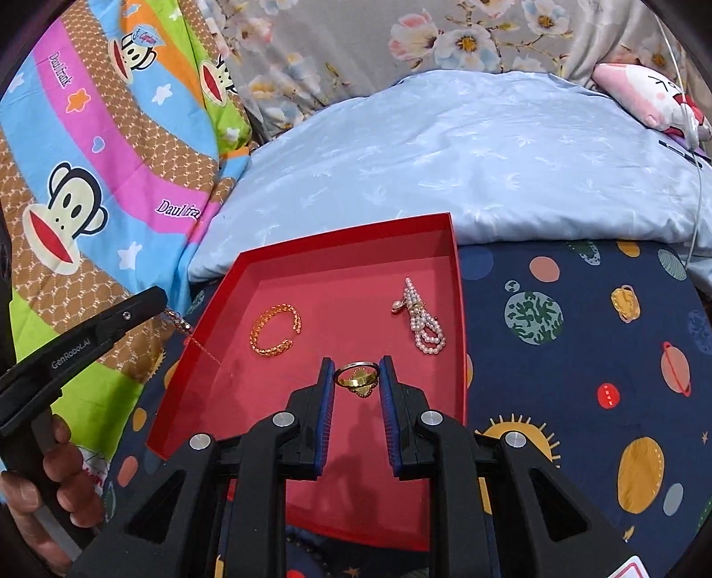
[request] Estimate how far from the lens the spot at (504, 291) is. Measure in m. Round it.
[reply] approximately 0.21 metres
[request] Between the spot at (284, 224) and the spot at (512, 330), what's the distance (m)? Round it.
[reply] approximately 0.29 metres
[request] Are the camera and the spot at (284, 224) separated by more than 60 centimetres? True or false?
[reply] false
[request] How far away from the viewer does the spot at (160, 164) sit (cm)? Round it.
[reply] approximately 46 centimetres
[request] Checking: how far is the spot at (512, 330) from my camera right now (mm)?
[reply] approximately 185 millimetres
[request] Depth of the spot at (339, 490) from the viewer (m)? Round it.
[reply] approximately 0.15 metres
